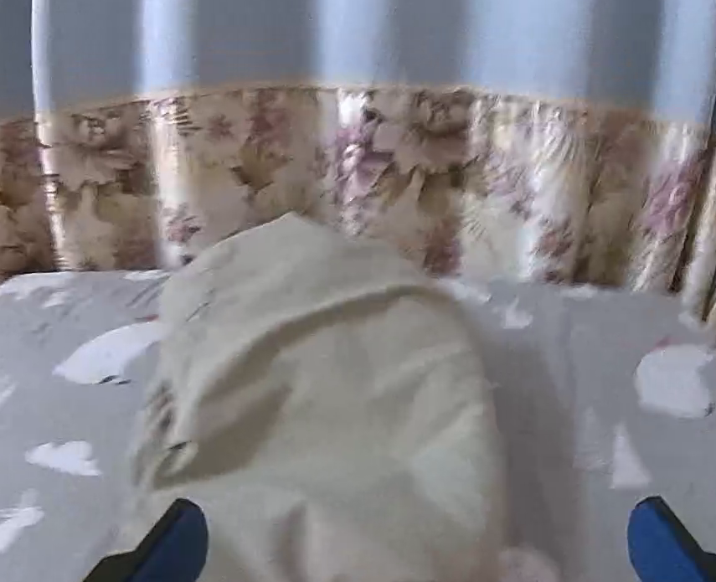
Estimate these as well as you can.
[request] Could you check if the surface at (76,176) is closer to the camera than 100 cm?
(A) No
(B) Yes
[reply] (B)
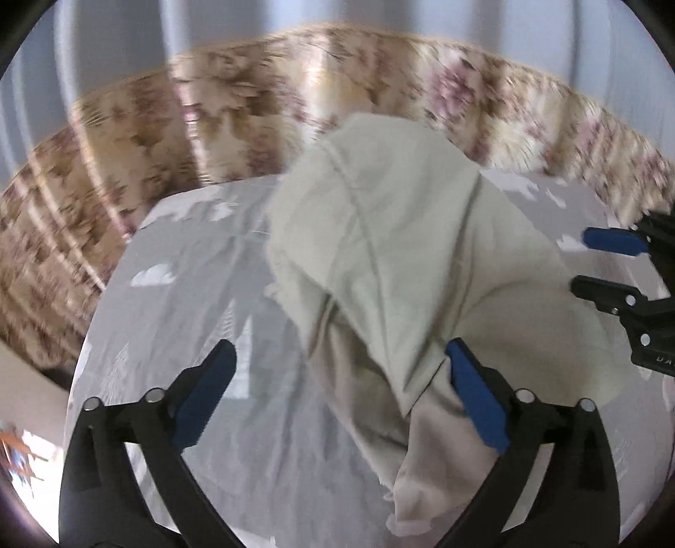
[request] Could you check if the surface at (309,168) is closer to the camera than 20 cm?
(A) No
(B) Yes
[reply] (B)
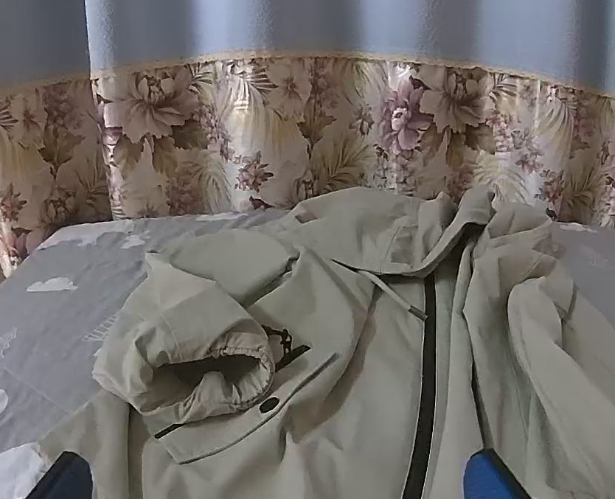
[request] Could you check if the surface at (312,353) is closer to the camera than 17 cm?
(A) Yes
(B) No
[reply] (B)
